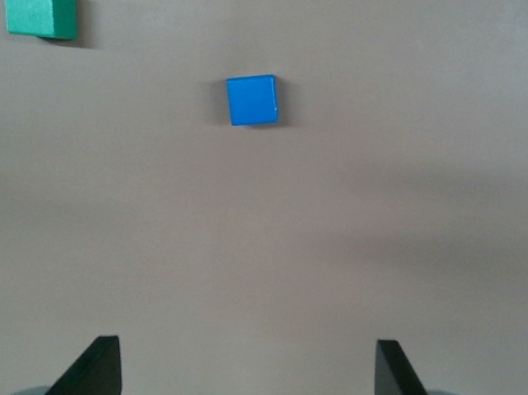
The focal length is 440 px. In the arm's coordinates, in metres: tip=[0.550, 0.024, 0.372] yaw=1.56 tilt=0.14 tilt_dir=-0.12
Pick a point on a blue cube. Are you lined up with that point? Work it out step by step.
Blue cube: pixel (253, 100)
Where the gripper would land: (274, 162)
Offset right in the image ≈ -0.020 m
Offset up in the image ≈ 0.076 m
Image right, in the arm's axes = (cos(yaw), sin(yaw)) = (cos(1.56), sin(1.56)) = (0.011, 1.000)
Image up, in the arm's axes = (-sin(yaw), cos(yaw)) = (-1.000, 0.011)
Move = offset right × image right + offset up × image up = -0.020 × (0.011, 1.000) + 0.076 × (-1.000, 0.011) = (-0.076, -0.019) m
New position = tip + move = (0.550, 0.024) + (-0.076, -0.019) = (0.474, 0.005) m
Length of the move = √((-0.076)² + (-0.019)²) = 0.078 m
Lined up (within 0.02 m)? 0.078 ≥ 0.02, so no
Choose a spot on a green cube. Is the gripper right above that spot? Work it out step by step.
Green cube: pixel (38, 8)
Where the gripper would land: (274, 162)
Offset right in the image ≈ -0.233 m
Offset up in the image ≈ 0.169 m
Image right, in the arm's axes = (cos(yaw), sin(yaw)) = (cos(1.56), sin(1.56)) = (0.011, 1.000)
Image up, in the arm's axes = (-sin(yaw), cos(yaw)) = (-1.000, 0.011)
Move = offset right × image right + offset up × image up = -0.233 × (0.011, 1.000) + 0.169 × (-1.000, 0.011) = (-0.172, -0.231) m
New position = tip + move = (0.550, 0.024) + (-0.172, -0.231) = (0.378, -0.207) m
Length of the move = √((-0.172)² + (-0.231)²) = 0.288 m
Lined up (within 0.02 m)? 0.288 ≥ 0.02, so no
